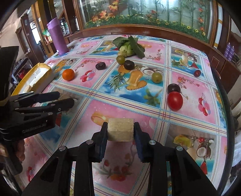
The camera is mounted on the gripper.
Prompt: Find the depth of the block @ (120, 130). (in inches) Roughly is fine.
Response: 4 inches

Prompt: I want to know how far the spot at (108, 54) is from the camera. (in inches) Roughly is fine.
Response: 11 inches

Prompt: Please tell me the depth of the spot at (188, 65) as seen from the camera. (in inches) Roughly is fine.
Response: 9 inches

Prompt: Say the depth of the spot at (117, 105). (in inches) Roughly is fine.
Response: 6 inches

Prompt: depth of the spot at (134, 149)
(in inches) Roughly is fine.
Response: 5 inches

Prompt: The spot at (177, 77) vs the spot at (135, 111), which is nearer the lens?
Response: The spot at (135, 111)

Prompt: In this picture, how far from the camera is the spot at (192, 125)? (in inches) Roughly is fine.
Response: 5 inches

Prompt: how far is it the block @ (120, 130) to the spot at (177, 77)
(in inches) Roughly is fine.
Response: 8 inches

